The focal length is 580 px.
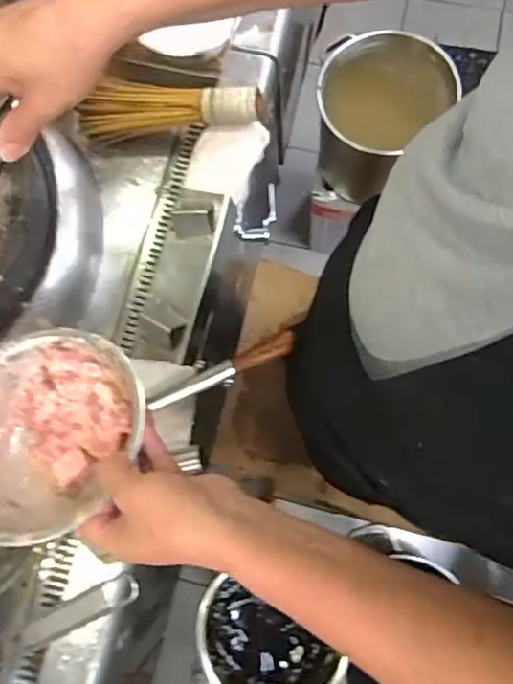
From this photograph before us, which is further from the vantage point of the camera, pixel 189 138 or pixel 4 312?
pixel 189 138

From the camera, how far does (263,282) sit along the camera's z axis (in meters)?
1.52

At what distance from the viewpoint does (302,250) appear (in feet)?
5.01

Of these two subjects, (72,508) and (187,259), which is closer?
(72,508)

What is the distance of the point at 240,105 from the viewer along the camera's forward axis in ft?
2.52

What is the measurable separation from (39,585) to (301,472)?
783 millimetres

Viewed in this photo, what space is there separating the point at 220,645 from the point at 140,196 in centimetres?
62.4

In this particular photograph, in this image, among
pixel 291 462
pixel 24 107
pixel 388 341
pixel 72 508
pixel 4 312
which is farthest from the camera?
pixel 291 462

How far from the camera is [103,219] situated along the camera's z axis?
91.0 cm

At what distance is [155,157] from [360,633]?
0.73 metres

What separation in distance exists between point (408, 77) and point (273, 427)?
90.9 cm

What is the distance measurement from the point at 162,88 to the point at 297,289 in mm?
814

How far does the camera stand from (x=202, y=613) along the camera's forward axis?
632 mm

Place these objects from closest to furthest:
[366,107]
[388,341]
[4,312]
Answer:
[388,341], [4,312], [366,107]

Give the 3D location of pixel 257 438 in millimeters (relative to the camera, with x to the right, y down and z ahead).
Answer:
(6, 241, 1511)

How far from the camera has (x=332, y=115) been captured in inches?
41.12

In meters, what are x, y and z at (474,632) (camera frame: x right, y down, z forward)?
(0.129, 0.169, 0.354)

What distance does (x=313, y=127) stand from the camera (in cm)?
147.6

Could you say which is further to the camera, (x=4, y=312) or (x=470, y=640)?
(x=4, y=312)

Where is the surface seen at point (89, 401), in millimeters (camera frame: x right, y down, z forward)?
(-148, 50, 528)

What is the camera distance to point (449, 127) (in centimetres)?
33.7

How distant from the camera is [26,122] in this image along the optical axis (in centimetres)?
39.2

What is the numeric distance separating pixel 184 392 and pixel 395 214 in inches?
17.64
